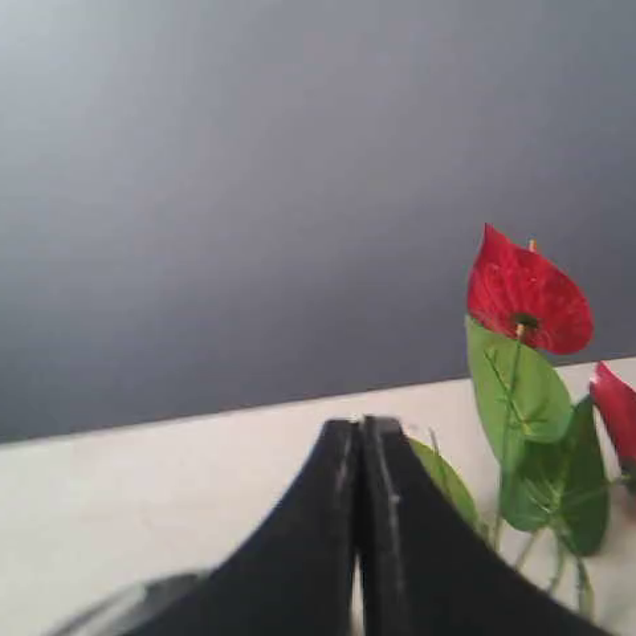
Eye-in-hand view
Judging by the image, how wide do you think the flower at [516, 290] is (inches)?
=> Somewhere near 2.4 in.
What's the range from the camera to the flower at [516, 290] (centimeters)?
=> I'd estimate 48.3 cm.
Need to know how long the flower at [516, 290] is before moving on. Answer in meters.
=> Somewhere around 0.100 m.
